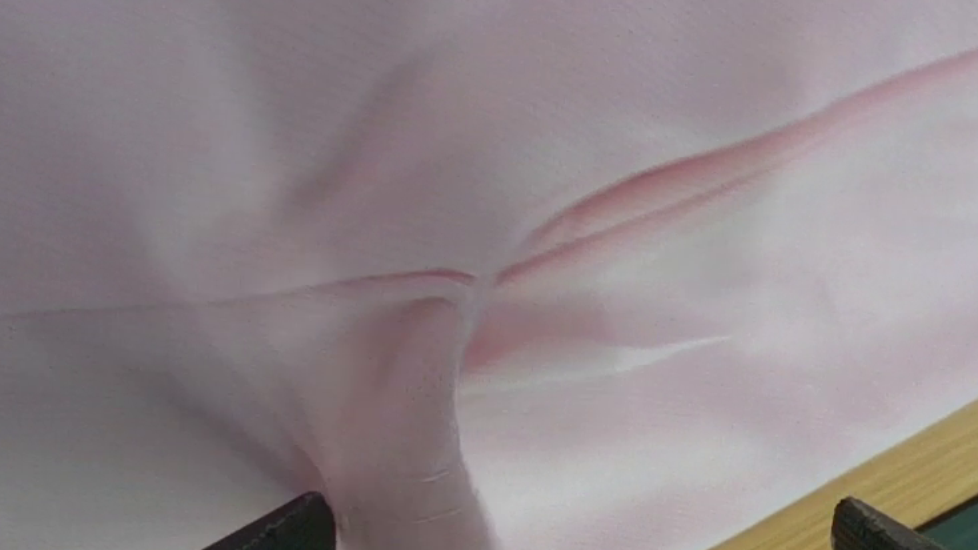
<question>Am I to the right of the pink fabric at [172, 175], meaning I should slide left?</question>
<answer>Yes.</answer>
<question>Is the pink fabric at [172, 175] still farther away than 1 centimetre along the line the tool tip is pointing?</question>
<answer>Yes.</answer>
